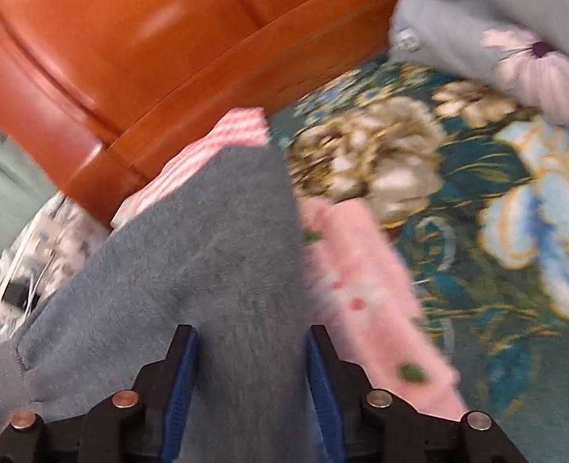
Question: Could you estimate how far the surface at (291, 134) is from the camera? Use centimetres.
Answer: 45 centimetres.

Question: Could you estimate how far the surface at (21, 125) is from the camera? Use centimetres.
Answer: 42 centimetres.

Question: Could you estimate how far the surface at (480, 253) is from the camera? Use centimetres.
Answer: 23 centimetres.

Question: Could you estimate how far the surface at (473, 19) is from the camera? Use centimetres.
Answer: 28 centimetres.

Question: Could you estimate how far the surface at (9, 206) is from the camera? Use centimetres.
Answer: 66 centimetres.

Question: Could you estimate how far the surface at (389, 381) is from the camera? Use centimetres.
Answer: 15 centimetres.

